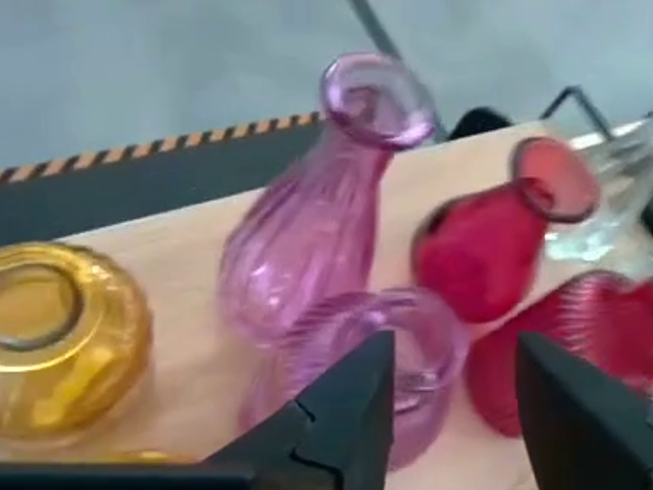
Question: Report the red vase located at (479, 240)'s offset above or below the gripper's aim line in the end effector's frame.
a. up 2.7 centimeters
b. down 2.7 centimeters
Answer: b

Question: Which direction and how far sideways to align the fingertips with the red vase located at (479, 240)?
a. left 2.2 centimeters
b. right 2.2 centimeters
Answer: b

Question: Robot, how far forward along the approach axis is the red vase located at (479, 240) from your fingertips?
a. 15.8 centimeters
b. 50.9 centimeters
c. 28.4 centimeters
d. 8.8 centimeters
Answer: a

